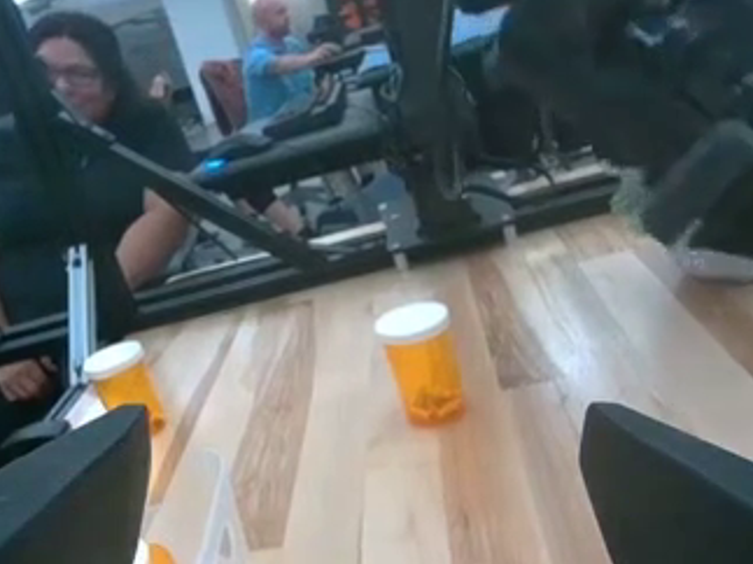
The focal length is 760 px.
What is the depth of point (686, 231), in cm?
32.8
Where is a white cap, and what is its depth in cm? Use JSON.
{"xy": [416, 322], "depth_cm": 45.1}
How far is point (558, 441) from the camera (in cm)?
41.0
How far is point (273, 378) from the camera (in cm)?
60.1
